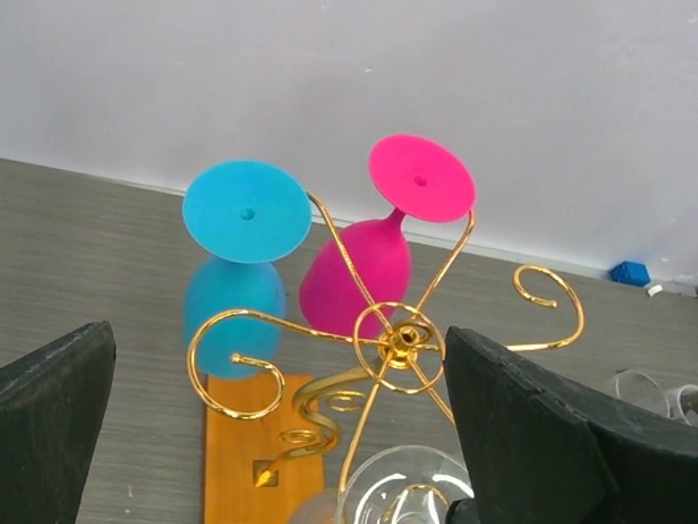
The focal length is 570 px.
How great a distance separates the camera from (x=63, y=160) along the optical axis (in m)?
0.68

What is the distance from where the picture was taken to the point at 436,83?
0.63m

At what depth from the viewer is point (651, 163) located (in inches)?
29.83

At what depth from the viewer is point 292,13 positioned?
551mm

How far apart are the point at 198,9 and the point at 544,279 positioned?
612 mm

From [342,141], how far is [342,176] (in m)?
0.06

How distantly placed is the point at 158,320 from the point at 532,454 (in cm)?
57.4

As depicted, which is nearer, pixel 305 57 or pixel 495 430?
pixel 495 430

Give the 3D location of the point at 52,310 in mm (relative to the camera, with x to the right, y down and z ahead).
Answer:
(-318, 52, 578)

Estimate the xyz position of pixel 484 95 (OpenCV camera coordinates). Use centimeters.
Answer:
(14.8, -18.4, 65.3)

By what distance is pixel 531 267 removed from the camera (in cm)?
86.6

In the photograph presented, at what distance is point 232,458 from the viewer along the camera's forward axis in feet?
1.80

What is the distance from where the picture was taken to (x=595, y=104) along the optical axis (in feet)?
2.21

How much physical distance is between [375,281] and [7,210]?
0.47 meters

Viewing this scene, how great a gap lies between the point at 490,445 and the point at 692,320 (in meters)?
0.97

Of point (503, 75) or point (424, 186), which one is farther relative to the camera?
point (503, 75)

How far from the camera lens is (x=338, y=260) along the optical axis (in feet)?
1.39

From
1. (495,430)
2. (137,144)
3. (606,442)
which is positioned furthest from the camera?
(137,144)

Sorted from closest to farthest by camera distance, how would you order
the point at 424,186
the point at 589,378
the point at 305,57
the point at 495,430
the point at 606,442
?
1. the point at 606,442
2. the point at 495,430
3. the point at 424,186
4. the point at 305,57
5. the point at 589,378

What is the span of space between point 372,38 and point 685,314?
2.269ft

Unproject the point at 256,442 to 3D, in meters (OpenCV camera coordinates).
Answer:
(-0.094, 0.182, 0.566)

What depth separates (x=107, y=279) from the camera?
62.2 centimetres

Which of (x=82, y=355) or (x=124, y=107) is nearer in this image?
(x=82, y=355)
